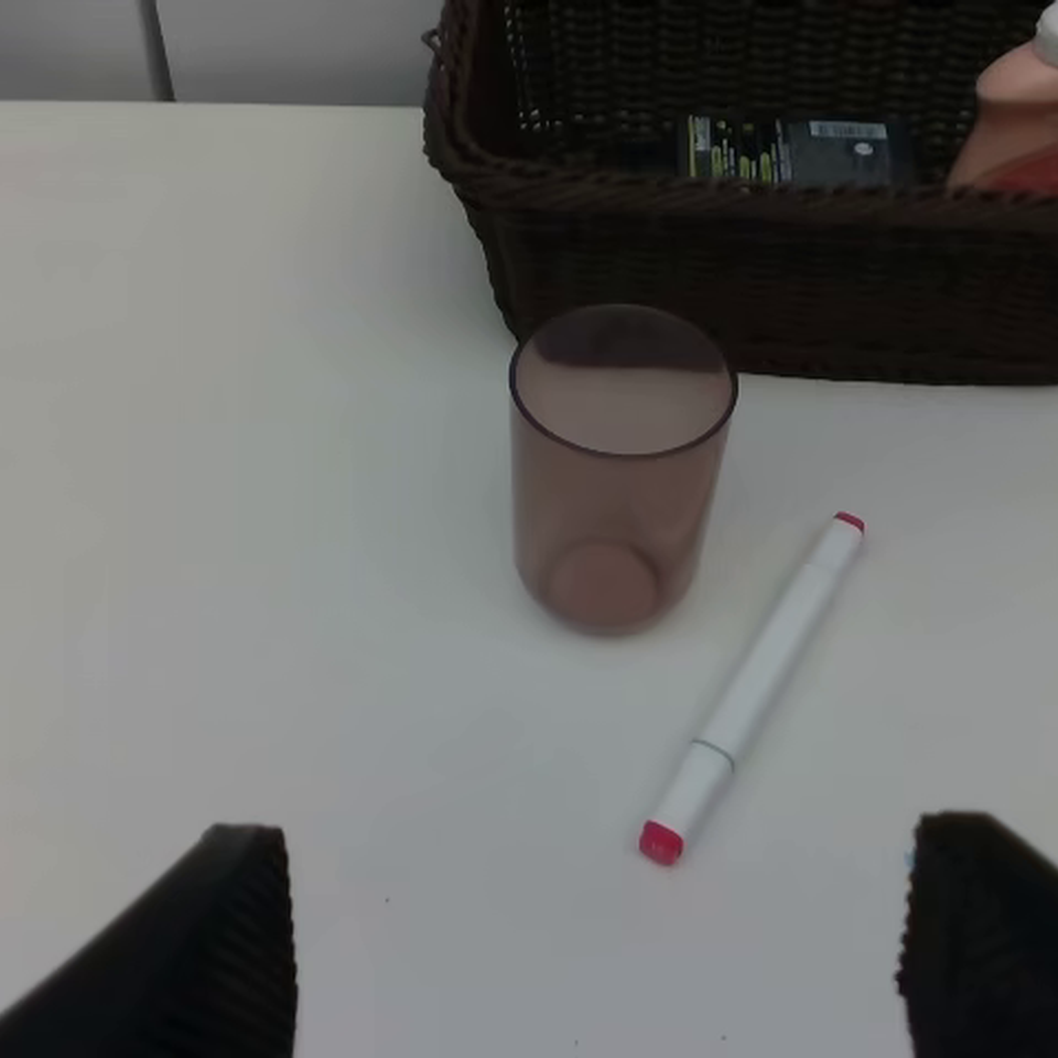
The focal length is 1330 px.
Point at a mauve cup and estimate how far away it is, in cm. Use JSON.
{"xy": [622, 470], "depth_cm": 38.4}
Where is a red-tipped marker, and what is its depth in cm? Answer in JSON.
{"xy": [763, 682], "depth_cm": 43.4}
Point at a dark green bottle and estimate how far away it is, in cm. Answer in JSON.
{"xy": [796, 148], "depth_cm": 56.2}
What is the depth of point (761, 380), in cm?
54.5
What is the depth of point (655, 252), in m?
0.484
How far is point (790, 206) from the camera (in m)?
0.458
